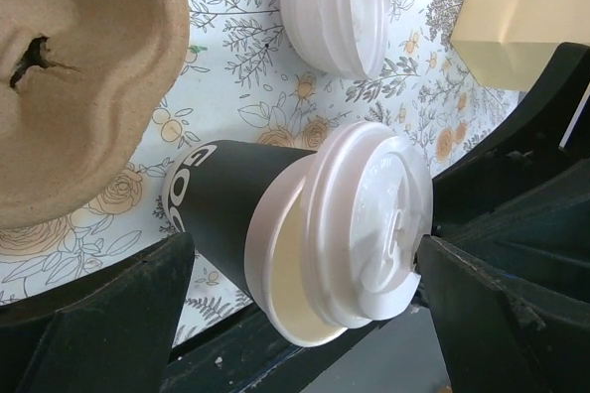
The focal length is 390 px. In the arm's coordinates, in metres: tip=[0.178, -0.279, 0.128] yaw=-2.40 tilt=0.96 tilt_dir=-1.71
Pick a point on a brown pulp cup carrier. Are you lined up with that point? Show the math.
Brown pulp cup carrier: pixel (93, 28)
Going straight down, the gripper lands at: (306, 245)
Gap right in the picture ≈ -0.042 m
Gap up in the picture ≈ 0.077 m
Picture right, in the arm's axes = (cos(yaw), sin(yaw)) = (cos(-2.40), sin(-2.40)) = (-0.737, -0.675)
Picture up, in the arm's axes = (-sin(yaw), cos(yaw)) = (0.675, -0.737)
Move = gap right * picture right + gap up * picture up = -0.042 * (-0.737, -0.675) + 0.077 * (0.675, -0.737) = (0.083, -0.028) m
New position = tip + move = (0.178, -0.279) + (0.083, -0.028) = (0.261, -0.307) m
Length of the move = sqrt(0.083^2 + (-0.028)^2) = 0.088 m
Lined up (within 0.02 m)? 0.088 >= 0.02, so no
